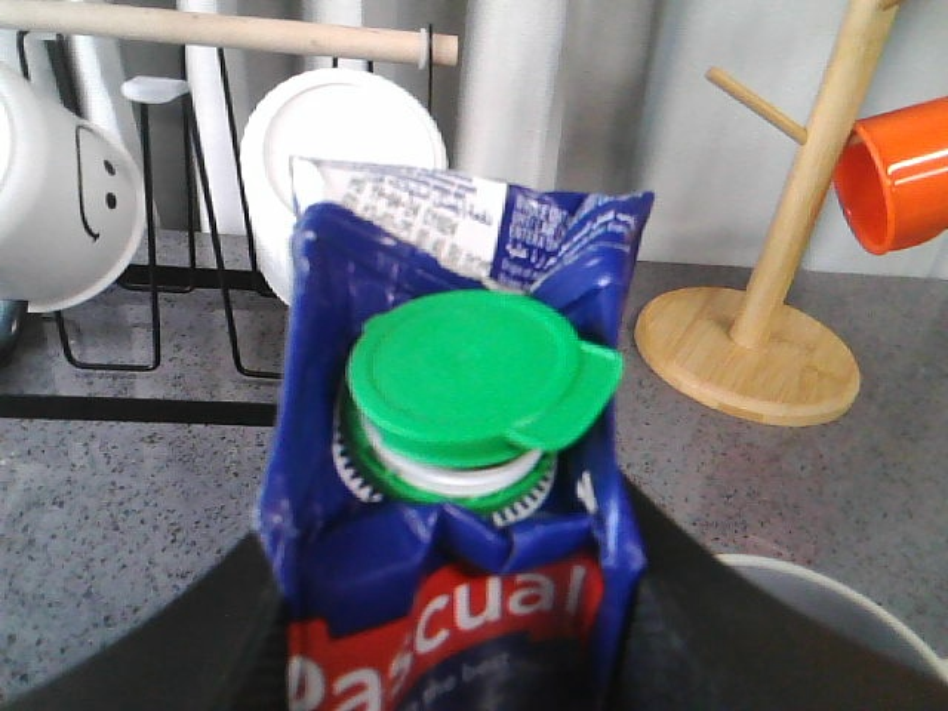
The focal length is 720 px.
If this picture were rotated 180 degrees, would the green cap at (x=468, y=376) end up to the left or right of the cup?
right

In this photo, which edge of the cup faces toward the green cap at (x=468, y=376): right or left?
left

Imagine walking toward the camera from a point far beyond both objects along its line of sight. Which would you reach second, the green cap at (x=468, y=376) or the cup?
the green cap

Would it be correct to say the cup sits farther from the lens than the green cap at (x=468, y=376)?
yes

